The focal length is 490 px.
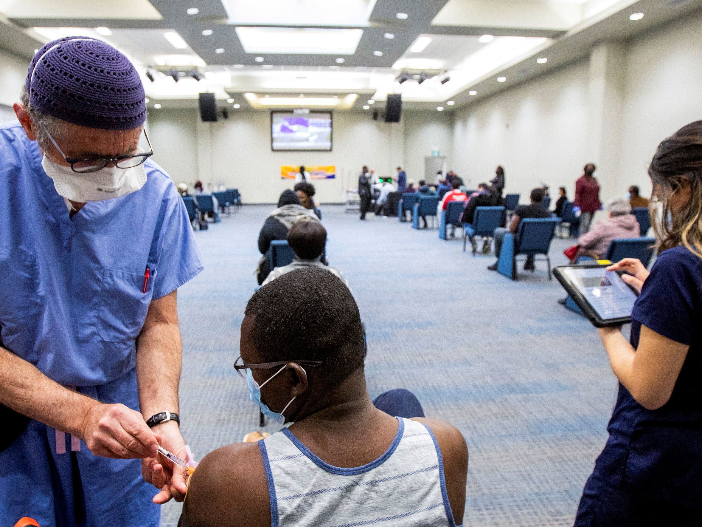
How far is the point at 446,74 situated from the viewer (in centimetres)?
1483

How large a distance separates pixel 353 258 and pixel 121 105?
702 centimetres

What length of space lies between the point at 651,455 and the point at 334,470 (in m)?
0.76

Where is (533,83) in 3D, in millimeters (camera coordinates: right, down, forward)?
(4920, -4841, 13009)

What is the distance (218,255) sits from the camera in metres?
8.04

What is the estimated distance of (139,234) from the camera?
103cm

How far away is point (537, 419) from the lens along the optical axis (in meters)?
2.82

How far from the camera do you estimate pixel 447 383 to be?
3294 mm

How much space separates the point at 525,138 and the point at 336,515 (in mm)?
14326

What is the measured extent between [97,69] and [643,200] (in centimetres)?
908

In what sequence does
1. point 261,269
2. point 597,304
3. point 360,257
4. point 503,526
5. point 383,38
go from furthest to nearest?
1. point 383,38
2. point 360,257
3. point 261,269
4. point 503,526
5. point 597,304

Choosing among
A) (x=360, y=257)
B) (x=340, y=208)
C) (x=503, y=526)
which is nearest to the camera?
(x=503, y=526)

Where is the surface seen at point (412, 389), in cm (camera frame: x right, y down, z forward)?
(40, 81, 319)

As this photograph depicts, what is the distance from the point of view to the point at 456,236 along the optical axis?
34.2 feet

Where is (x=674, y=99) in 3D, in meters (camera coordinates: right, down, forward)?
(5.45, -2.77, 8.14)

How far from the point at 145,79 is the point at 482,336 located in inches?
572

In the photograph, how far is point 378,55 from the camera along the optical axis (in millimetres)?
10944

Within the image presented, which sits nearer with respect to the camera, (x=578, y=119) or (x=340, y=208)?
(x=578, y=119)

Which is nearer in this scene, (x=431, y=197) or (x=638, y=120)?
(x=638, y=120)

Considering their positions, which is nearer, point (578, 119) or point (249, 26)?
point (249, 26)

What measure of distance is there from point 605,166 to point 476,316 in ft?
22.5

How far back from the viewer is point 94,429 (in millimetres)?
855

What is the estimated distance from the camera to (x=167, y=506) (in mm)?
2132
